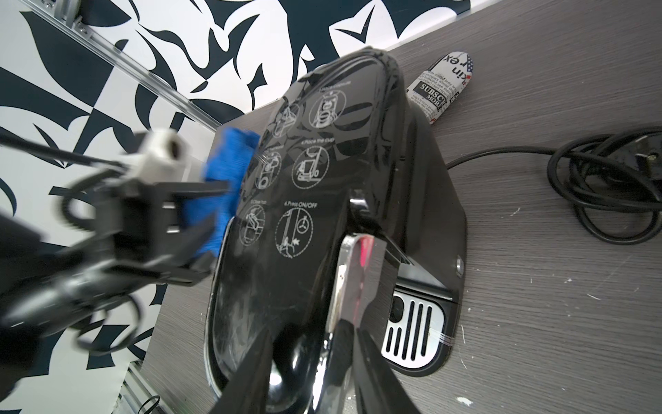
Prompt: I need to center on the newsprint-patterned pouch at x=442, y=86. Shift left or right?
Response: Easy: right.

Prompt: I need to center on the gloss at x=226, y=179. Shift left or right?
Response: Easy: left.

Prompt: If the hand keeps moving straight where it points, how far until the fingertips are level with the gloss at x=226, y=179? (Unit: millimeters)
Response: It's 119mm.

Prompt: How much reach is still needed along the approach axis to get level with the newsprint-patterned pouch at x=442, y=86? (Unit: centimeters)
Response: Roughly 27.1cm.

